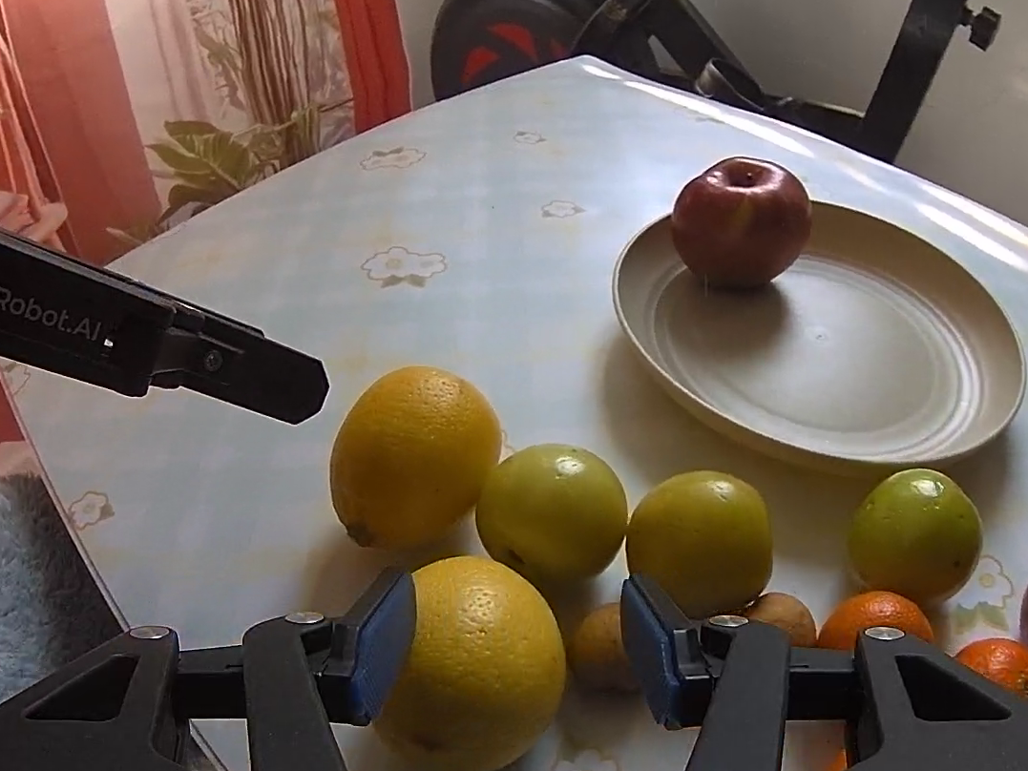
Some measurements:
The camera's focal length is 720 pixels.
Starting above the lemon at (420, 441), does the gripper need to move right in the image to reach the dark red apple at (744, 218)?
Answer:
Yes
With scissors working up from the picture's bottom, which of the dark red apple or the green fruit at (553, 506) do they reach first?
Answer:
The green fruit
With left and right reversed by mistake, which of the dark red apple or the lemon would be picked as 'the one on the left'?
Answer:
The dark red apple
For a loop over y counting down from height-1 in top-left-origin pixel coordinates, which is reached first, the lemon or the dark red apple?
Answer:
The lemon
